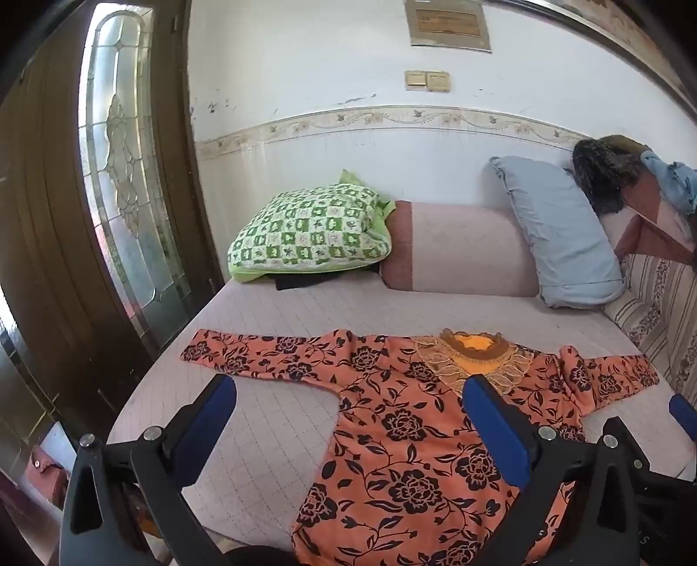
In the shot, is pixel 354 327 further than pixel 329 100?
No

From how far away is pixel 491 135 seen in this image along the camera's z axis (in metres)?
0.785

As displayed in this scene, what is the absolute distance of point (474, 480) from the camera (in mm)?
291

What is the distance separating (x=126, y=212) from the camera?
28.60 inches

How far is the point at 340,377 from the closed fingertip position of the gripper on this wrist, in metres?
0.389

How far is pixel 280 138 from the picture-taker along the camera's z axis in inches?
40.56

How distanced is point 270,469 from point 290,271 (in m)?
0.610

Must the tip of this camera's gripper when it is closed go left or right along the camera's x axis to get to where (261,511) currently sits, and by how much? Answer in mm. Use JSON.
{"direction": "left", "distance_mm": 125}

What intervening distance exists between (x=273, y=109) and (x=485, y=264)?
1.096 metres

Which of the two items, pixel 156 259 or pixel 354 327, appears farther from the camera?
pixel 156 259

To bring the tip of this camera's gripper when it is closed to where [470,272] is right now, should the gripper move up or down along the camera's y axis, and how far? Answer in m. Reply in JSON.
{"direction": "up", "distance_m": 0.119}

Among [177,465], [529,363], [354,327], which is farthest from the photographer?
[354,327]

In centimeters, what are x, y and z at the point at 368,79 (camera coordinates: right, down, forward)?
(8.5, -88.1, 80.3)

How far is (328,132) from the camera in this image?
3.177 ft

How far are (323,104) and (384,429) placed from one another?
3.803ft

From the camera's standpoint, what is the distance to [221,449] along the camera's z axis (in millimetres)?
374

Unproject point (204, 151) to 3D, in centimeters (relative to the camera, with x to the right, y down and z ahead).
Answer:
(-71.5, -73.8, 104.9)

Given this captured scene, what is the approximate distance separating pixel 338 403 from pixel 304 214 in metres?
0.557

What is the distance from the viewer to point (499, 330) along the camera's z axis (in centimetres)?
60.8

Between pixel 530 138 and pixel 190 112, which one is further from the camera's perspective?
pixel 190 112

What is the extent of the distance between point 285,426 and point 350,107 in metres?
1.115

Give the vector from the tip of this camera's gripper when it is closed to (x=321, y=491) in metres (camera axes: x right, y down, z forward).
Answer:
(-0.036, 0.233, 0.170)

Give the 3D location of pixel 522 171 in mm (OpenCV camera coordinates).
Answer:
(596, -435, 692)

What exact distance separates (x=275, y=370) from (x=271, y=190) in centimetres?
95.7

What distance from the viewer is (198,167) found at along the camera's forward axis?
105.0cm

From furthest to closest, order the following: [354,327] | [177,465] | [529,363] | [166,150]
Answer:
[166,150] > [354,327] > [529,363] > [177,465]

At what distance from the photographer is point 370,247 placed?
2.395 feet
